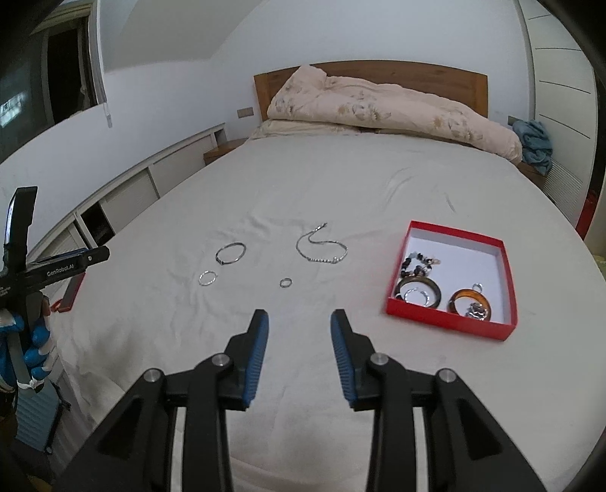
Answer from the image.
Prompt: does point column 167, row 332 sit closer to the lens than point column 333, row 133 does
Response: Yes

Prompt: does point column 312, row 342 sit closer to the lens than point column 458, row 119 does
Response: Yes

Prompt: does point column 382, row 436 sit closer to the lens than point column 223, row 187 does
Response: Yes

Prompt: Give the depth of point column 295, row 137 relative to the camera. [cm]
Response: Point column 295, row 137 is at a depth of 131.9 cm.

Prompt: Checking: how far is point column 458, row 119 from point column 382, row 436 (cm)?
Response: The Euclidean distance from point column 458, row 119 to point column 382, row 436 measures 144.8 cm.

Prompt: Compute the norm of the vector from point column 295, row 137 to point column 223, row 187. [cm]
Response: The actual distance between point column 295, row 137 and point column 223, row 187 is close to 75.2 cm.

